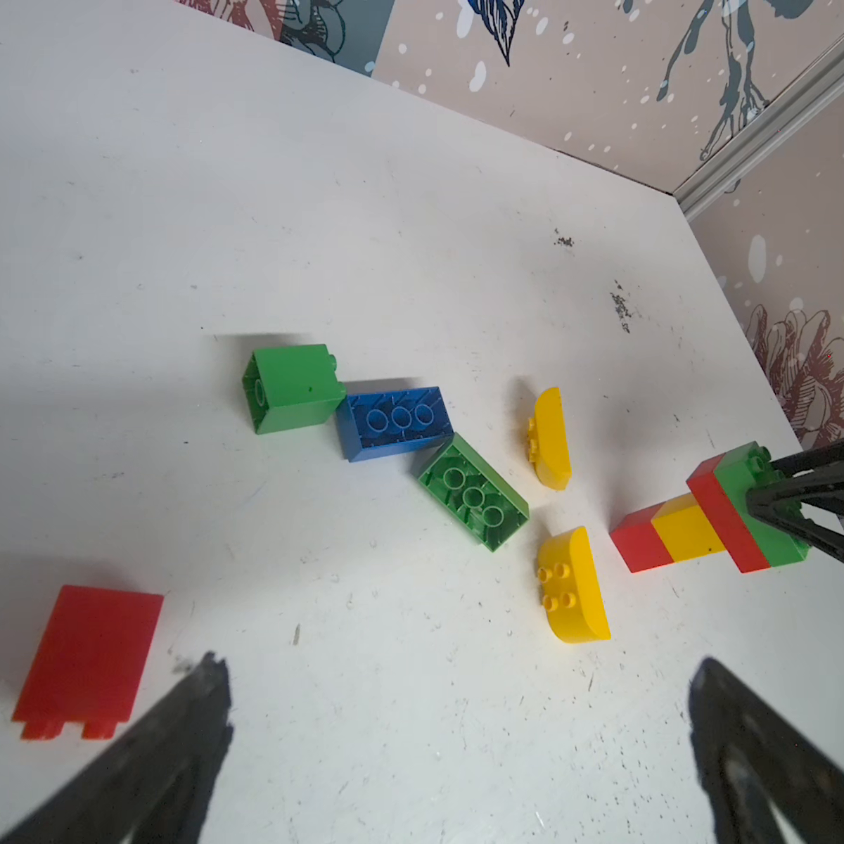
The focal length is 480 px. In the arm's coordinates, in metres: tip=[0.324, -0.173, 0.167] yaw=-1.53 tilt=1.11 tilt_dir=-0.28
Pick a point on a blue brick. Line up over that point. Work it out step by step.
Blue brick: pixel (386, 423)
Where the gripper would land: (269, 705)
Gap right in the picture ≈ 0.034 m
Gap up in the picture ≈ 0.131 m
Picture right, in the arm's axes = (cos(yaw), sin(yaw)) = (cos(-1.53), sin(-1.53)) = (0.041, -0.999)
Picture up, in the arm's axes = (-sin(yaw), cos(yaw)) = (0.999, 0.041)
Move = gap right · picture right + gap up · picture up = 0.034 · (0.041, -0.999) + 0.131 · (0.999, 0.041) = (0.132, -0.029) m
Goal = tip + move = (0.324, -0.173) + (0.132, -0.029) = (0.456, -0.202) m
Length of the move = √(0.132² + (-0.029)²) = 0.135 m
Lined up before the move (within 0.02 m)? 0.135 ≥ 0.02, so no
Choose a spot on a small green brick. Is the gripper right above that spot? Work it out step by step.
Small green brick: pixel (743, 470)
Where the gripper would land: (269, 705)
Gap right in the picture ≈ 0.229 m
Gap up in the picture ≈ 0.114 m
Picture right, in the arm's axes = (cos(yaw), sin(yaw)) = (cos(-1.53), sin(-1.53)) = (0.041, -0.999)
Picture up, in the arm's axes = (-sin(yaw), cos(yaw)) = (0.999, 0.041)
Move = gap right · picture right + gap up · picture up = 0.229 · (0.041, -0.999) + 0.114 · (0.999, 0.041) = (0.123, -0.224) m
Goal = tip + move = (0.324, -0.173) + (0.123, -0.224) = (0.447, -0.397) m
Length of the move = √(0.123² + (-0.224)²) = 0.256 m
Lined up (within 0.02 m)? 0.256 ≥ 0.02, so no
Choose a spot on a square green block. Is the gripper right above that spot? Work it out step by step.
Square green block: pixel (292, 388)
Where the gripper would land: (269, 705)
Gap right in the picture ≈ -0.021 m, ignoring height (the point only appears right of the landing spot because of the viewpoint)
Gap up in the picture ≈ 0.128 m
Picture right, in the arm's axes = (cos(yaw), sin(yaw)) = (cos(-1.53), sin(-1.53)) = (0.041, -0.999)
Picture up, in the arm's axes = (-sin(yaw), cos(yaw)) = (0.999, 0.041)
Move = gap right · picture right + gap up · picture up = -0.021 · (0.041, -0.999) + 0.128 · (0.999, 0.041) = (0.127, 0.026) m
Goal = tip + move = (0.324, -0.173) + (0.127, 0.026) = (0.451, -0.147) m
Length of the move = √(0.127² + 0.026²) = 0.130 m
Lined up (within 0.02 m)? 0.130 ≥ 0.02, so no
